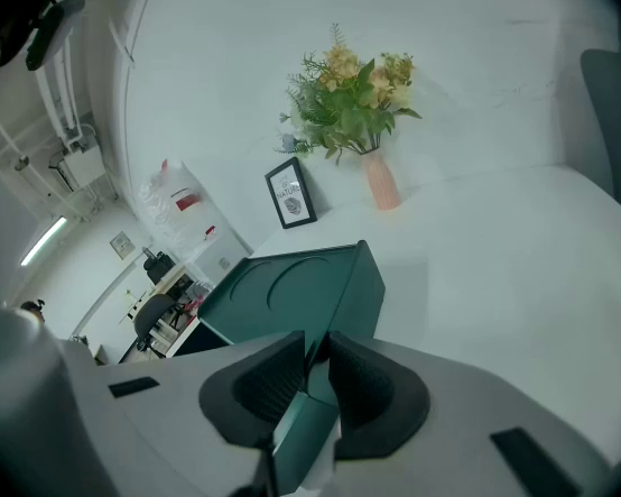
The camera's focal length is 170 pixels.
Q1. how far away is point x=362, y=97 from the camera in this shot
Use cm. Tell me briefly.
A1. Somewhere near 19.1 centimeters.

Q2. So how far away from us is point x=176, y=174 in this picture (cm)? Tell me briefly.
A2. 75.2 centimeters, roughly.

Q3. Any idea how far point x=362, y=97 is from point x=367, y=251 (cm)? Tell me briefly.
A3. Roughly 22.5 centimeters in a straight line.

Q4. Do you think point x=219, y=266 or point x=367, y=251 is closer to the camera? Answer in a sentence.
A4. That's point x=367, y=251.

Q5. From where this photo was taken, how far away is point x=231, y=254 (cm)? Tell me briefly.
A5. Looks like 93.0 centimeters.

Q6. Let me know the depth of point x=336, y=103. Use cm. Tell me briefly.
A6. About 19.6 centimeters from the camera.

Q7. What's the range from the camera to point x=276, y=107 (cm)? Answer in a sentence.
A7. The depth is 38.7 centimeters.

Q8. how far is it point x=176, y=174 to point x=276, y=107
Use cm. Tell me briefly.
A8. Approximately 73.6 centimeters.

